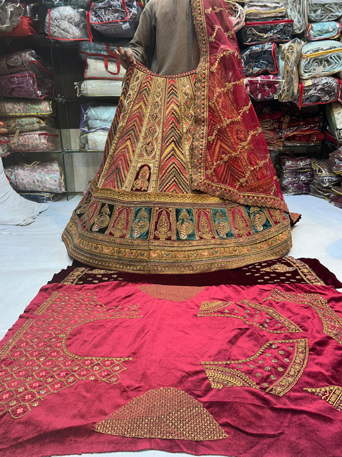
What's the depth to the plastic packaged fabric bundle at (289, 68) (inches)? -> ~124.1 in
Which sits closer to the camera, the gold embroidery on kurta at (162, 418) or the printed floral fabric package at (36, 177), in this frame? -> The gold embroidery on kurta
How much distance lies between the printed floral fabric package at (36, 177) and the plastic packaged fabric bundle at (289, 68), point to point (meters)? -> ~1.925 m
